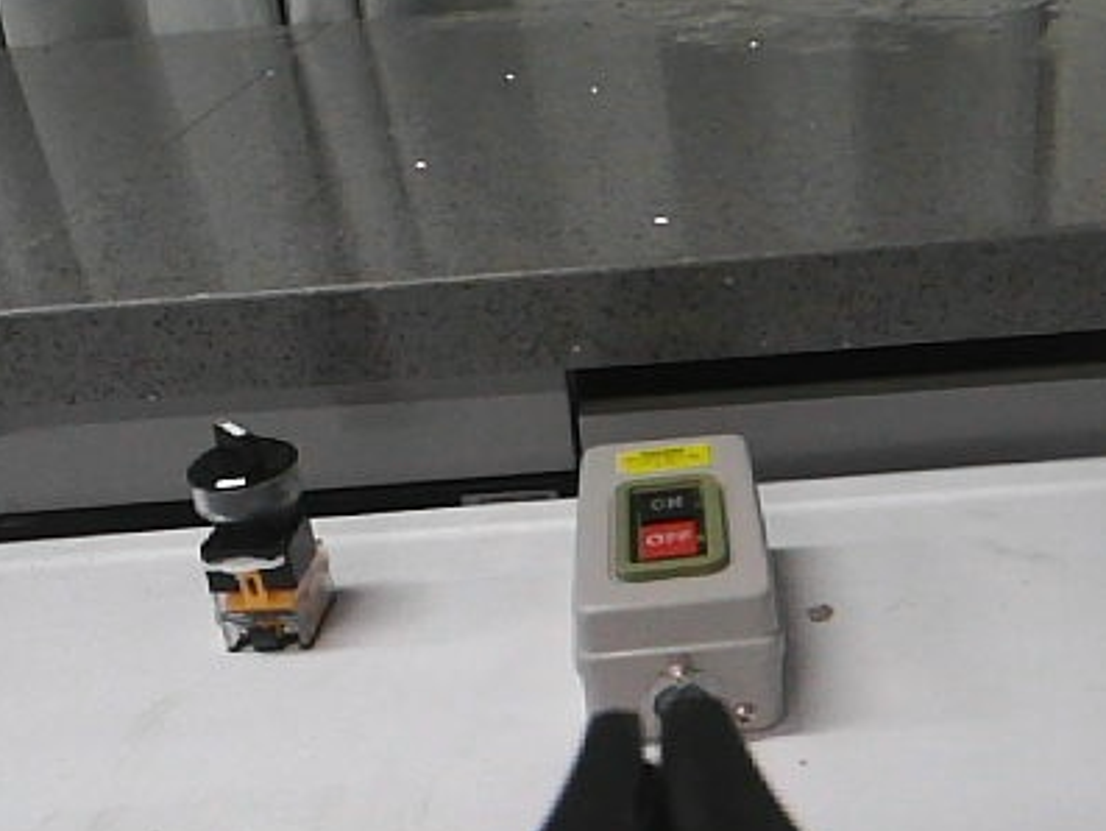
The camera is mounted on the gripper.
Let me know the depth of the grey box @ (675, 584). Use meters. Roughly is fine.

0.39m

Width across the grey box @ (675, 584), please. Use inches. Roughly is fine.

2in

